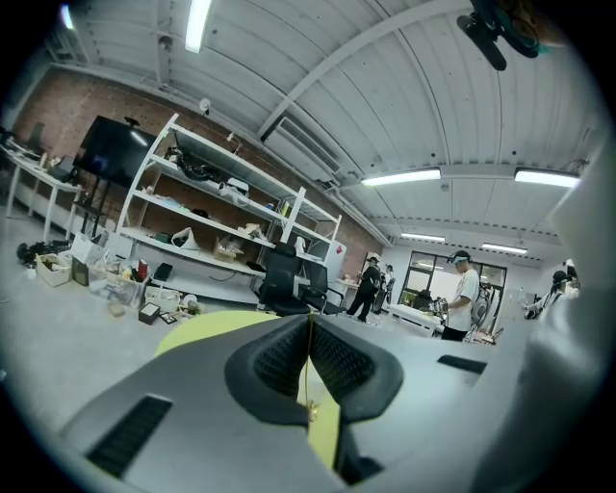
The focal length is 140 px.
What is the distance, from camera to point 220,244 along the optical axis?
1.97 metres

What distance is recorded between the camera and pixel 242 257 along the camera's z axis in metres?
2.56

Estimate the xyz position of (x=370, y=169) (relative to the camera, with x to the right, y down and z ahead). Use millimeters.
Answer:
(1308, -1572, 2722)

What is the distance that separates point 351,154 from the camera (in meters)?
2.49

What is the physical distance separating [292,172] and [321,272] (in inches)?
87.46

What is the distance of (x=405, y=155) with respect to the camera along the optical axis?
1.96m

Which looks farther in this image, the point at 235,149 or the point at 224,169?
the point at 224,169

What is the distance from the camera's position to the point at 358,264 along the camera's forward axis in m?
5.38

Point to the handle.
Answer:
(313, 412)

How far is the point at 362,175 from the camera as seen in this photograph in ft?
9.62

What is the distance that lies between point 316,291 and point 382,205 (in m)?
3.32

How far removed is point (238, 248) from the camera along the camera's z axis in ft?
6.61

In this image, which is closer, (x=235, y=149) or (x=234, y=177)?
(x=235, y=149)

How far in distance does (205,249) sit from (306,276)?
87.02 inches

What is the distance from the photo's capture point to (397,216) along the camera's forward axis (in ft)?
13.72

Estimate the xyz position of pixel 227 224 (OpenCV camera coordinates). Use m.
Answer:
(-1.389, -0.351, 2.346)

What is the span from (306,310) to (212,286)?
4.961 ft

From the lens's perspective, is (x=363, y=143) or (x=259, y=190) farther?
(x=259, y=190)
